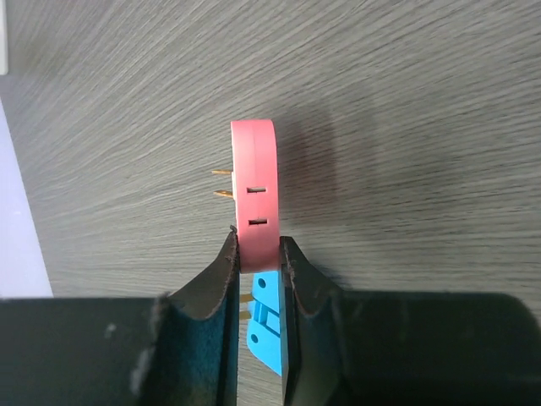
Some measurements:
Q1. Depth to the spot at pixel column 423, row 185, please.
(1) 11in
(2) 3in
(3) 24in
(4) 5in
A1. 4

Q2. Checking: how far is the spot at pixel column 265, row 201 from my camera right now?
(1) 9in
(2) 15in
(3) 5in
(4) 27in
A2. 3

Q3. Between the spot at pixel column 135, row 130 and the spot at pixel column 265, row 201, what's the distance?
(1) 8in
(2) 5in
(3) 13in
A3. 1

